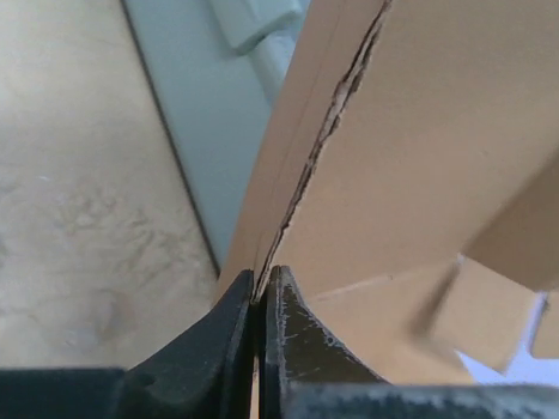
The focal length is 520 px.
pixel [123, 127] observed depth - 34.8 cm.
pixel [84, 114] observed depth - 31.6 cm.
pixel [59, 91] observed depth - 30.3 cm.
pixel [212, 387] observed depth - 7.0 cm.
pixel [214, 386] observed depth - 7.1 cm.
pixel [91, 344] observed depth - 24.5 cm.
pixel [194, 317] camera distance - 32.2 cm.
